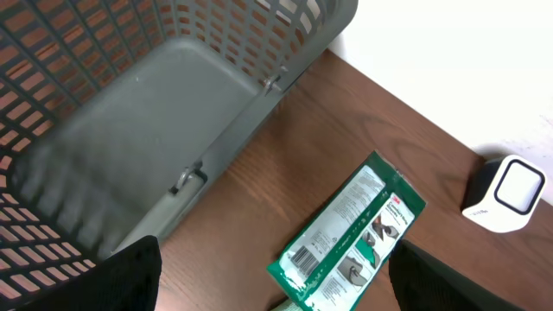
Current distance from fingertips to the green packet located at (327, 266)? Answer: 364 mm
